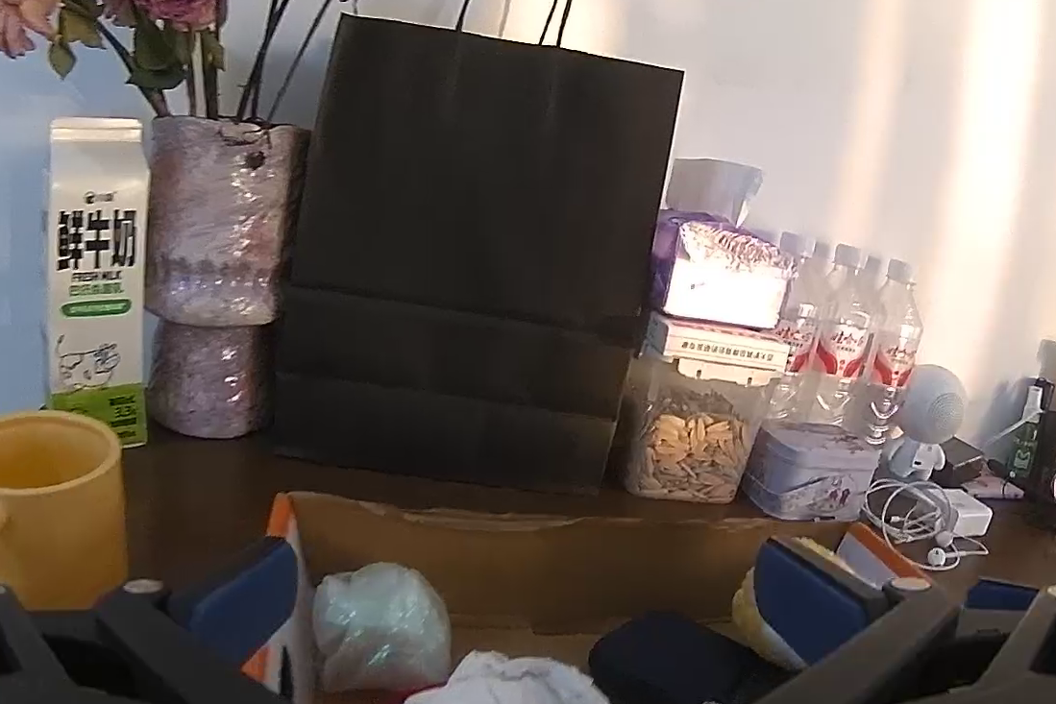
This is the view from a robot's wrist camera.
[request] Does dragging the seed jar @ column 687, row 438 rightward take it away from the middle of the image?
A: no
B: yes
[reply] B
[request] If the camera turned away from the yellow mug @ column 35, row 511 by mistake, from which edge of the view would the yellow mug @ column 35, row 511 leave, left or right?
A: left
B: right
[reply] A
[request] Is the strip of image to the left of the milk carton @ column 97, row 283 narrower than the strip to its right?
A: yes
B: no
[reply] A
